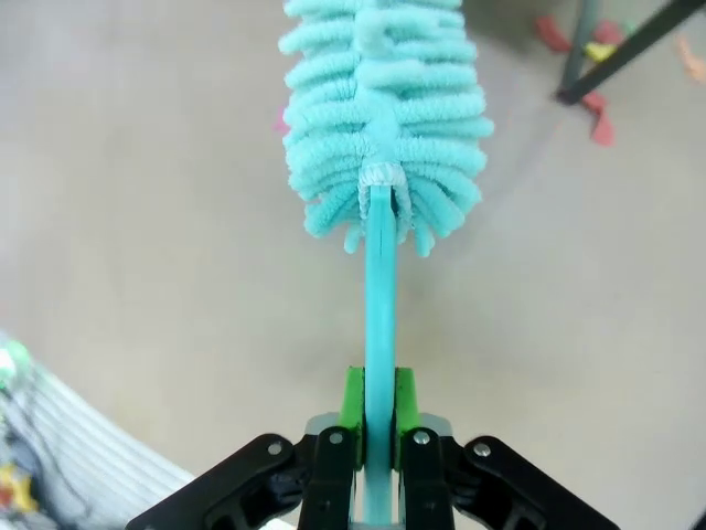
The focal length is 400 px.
Measure how far the spot at pixel column 637, row 257 and the spot at pixel column 239, row 251 are from each other. [cm] Digits only. 26.6
What distance is there between the spot at pixel column 41, row 180 and the spot at pixel column 221, row 125 (cm)? Digits only. 22.0
Which one is more distant from the lens: the duster handle at column 377, row 299 or the spot at pixel column 41, row 180? spot at pixel column 41, row 180
Is the spot at pixel column 138, row 200 more distant from the camera than 64 cm? Reply YES or NO. NO
What's the distance from my viewpoint to the spot at pixel column 52, row 268 (cm)? Digits only. 31.9
Tell me if the spot at pixel column 221, row 125 is nearer to the camera than 40 cm. Reply YES or NO. YES
Camera-to-spot at pixel column 239, row 251 range (cm)? Digits only. 27.1
